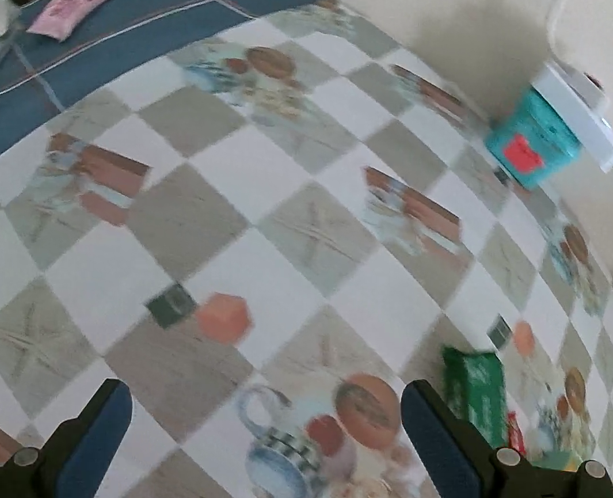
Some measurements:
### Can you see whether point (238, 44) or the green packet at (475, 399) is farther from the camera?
point (238, 44)

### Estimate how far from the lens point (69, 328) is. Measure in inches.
6.5

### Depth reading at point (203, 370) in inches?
7.1

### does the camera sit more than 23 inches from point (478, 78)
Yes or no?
no

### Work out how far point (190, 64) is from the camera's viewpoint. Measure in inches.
10.8

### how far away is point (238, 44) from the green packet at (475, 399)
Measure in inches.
14.1

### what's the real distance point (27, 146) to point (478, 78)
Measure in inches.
18.3

